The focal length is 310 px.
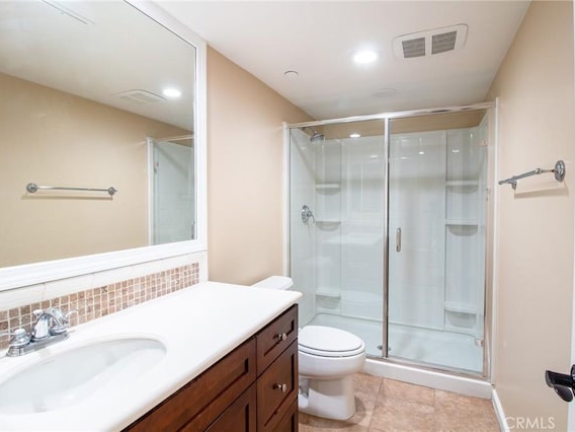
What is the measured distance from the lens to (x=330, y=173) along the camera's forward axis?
338 centimetres

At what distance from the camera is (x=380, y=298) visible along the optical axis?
3.12 metres

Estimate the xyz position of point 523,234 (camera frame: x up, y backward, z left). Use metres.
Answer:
(-0.09, -1.43, -1.11)

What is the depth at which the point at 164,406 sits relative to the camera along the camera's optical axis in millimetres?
758

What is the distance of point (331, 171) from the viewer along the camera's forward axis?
3376mm

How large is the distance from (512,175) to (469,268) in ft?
5.04

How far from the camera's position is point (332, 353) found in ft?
6.01

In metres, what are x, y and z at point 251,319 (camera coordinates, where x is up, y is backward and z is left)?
(-0.40, -1.18, 0.14)

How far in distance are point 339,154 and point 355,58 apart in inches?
55.3

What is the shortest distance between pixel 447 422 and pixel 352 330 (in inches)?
49.1

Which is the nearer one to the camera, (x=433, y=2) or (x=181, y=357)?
(x=181, y=357)

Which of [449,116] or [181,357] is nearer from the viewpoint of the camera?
[181,357]

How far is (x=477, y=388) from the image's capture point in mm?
2095

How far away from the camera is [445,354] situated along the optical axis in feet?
8.40

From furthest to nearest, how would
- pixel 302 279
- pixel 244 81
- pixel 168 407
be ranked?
pixel 302 279 → pixel 244 81 → pixel 168 407

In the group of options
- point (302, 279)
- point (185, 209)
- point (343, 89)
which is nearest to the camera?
point (185, 209)

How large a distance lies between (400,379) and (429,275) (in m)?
1.15

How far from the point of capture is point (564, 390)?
1.95ft

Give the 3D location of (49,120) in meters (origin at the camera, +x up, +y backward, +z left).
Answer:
(0.36, -1.14, 0.89)

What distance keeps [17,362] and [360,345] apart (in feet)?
5.48

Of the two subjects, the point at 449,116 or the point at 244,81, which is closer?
the point at 244,81

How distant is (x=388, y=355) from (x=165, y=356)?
209 cm

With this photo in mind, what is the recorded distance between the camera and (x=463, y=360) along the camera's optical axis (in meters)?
2.45
